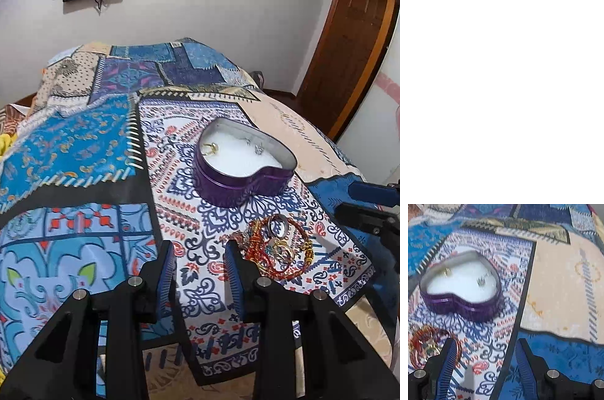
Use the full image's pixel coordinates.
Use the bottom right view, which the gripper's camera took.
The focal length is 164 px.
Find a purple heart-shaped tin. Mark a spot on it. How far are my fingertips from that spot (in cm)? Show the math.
Where the fingertips would meet: at (485, 347), depth ≈ 12.9 cm
Purple heart-shaped tin: at (462, 309), depth ≈ 18.1 cm
Forward = object depth − fingertip depth = 18.1 − 12.9 = 5.2 cm
Right of the fingertips ≈ -2.4 cm
Down from the fingertips ≈ -2.9 cm
Straight-line distance = √(forward² + right² + down²) = √(5.2² + (-2.4)² + (-2.9)²) = 6.4 cm
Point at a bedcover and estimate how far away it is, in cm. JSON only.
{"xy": [563, 292], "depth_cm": 21.9}
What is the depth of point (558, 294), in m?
0.22
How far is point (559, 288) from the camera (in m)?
0.22
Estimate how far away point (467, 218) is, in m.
0.44
